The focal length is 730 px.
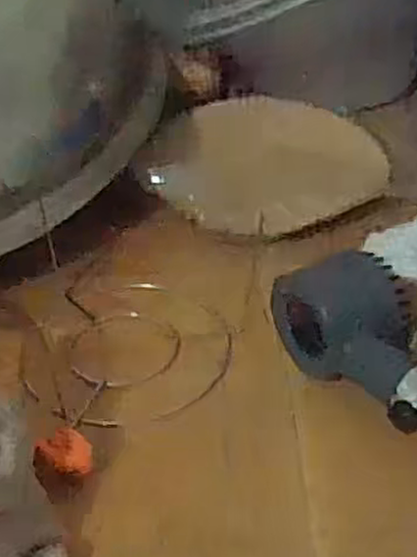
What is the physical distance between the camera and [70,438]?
415 millimetres

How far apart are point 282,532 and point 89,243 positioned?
27.7 centimetres

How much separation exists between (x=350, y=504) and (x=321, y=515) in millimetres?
17

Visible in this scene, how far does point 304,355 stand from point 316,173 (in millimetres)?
230

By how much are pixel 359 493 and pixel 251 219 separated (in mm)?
265

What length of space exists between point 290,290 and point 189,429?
11.2 cm

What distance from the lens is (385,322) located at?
1.505ft

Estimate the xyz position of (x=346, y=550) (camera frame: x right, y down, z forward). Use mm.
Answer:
(71, 142, 376)

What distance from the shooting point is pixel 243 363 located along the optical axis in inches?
19.70

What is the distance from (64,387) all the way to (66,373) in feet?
0.04

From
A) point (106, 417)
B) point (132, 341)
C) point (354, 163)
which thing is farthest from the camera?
point (354, 163)

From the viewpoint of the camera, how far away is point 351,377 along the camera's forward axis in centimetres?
45.7

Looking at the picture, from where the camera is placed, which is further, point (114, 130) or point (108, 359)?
point (114, 130)

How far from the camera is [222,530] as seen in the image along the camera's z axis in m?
0.40

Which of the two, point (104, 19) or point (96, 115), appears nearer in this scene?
point (96, 115)

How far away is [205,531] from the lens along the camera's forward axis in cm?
39.4

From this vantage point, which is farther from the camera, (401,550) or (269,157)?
(269,157)

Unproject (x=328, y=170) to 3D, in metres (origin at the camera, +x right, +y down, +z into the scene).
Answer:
(0.101, -0.090, 0.658)

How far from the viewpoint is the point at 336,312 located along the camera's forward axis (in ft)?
1.54

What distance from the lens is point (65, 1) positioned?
709 mm

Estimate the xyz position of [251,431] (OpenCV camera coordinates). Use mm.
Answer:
(26, 96, 451)

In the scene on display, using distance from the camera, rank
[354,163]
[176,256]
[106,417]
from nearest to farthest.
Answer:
[106,417]
[176,256]
[354,163]

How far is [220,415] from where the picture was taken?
466 mm
